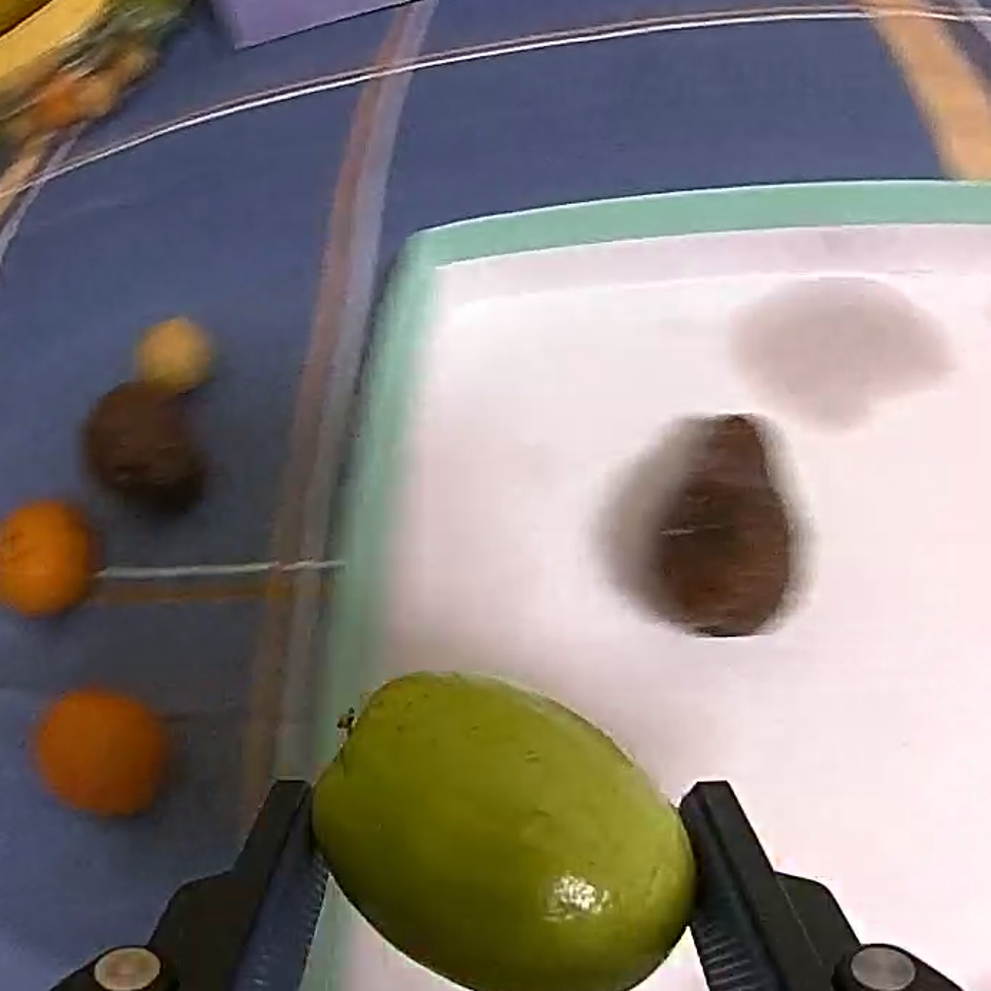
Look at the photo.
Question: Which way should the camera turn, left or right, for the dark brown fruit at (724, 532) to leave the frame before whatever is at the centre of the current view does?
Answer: left

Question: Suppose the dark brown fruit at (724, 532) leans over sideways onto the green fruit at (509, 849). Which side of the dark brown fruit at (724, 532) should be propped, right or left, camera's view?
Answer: left

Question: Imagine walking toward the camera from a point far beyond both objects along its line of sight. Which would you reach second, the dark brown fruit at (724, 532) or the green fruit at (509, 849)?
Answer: the green fruit

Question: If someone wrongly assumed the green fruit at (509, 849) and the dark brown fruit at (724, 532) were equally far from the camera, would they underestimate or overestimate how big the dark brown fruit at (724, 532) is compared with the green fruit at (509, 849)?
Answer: underestimate

